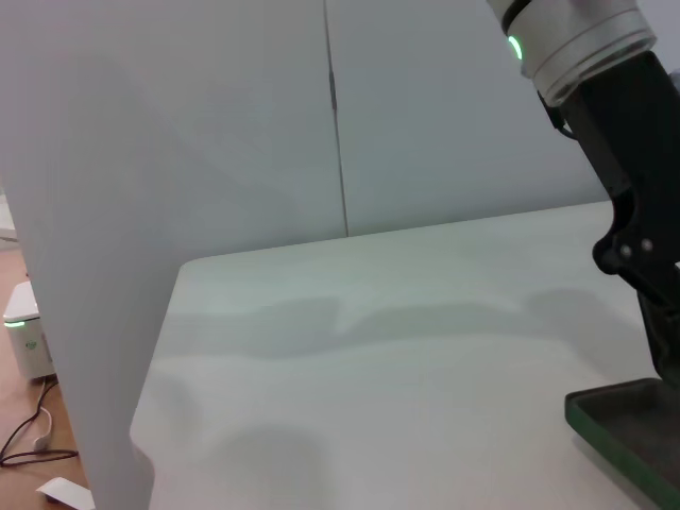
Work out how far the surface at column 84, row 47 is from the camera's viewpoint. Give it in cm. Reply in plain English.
The camera is separated from the surface at column 84, row 47 by 68.9 cm.

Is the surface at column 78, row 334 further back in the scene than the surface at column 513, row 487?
Yes.

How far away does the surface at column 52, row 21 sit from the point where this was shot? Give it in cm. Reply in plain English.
In camera coordinates, the surface at column 52, row 21 has a depth of 67.5 cm.

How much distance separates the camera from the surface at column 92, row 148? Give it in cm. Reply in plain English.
The depth of the surface at column 92, row 148 is 72.6 cm.

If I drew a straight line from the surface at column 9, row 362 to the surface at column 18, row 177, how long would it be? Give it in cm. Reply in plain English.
The surface at column 9, row 362 and the surface at column 18, row 177 are 179.7 cm apart.

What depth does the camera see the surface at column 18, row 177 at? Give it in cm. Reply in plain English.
The depth at the surface at column 18, row 177 is 72.1 cm.

